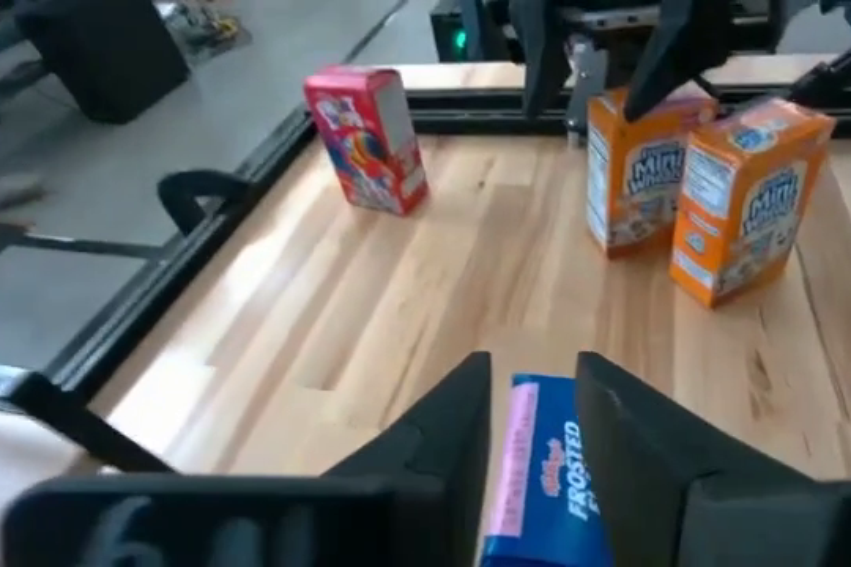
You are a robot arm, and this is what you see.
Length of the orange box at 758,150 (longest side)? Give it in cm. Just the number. 13.5
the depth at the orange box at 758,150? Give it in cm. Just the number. 27.8
